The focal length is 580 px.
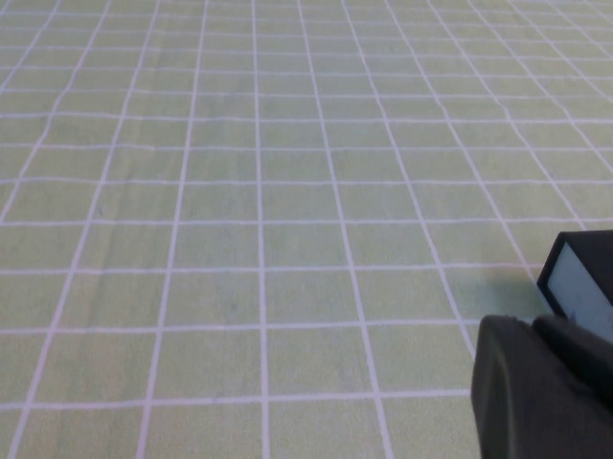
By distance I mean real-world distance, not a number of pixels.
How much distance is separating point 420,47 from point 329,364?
37.7cm

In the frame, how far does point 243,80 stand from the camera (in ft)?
1.55

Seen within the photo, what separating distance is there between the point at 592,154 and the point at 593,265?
0.18 m

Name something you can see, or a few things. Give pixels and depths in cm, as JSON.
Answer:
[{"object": "case", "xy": [579, 282], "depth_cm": 27.2}]

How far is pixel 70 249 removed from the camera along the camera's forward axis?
31.3 cm

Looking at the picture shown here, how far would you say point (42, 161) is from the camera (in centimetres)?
37.3

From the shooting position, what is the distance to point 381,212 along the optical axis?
35.0 centimetres

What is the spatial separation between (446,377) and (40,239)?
22.4 cm

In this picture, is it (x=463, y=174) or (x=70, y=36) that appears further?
(x=70, y=36)

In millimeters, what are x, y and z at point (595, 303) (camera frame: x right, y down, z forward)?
(130, 29, 260)

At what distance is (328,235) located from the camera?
0.33 metres

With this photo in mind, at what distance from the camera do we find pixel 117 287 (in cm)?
29.4

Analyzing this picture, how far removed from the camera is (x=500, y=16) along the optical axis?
607 millimetres

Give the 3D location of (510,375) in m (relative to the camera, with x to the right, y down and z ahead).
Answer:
(0.030, 0.020, 0.085)

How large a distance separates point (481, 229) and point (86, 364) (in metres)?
0.23

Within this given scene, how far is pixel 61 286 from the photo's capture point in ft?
0.96

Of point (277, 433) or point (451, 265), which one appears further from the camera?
point (451, 265)
